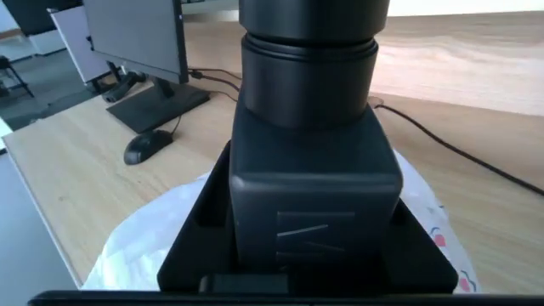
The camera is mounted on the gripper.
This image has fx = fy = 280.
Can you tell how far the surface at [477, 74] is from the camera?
0.394 metres
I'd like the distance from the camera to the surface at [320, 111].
0.066 metres
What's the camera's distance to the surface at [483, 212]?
0.293 metres
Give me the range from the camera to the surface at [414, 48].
0.427 metres
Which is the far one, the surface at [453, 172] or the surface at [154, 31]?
the surface at [154, 31]
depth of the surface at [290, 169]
0.059 metres
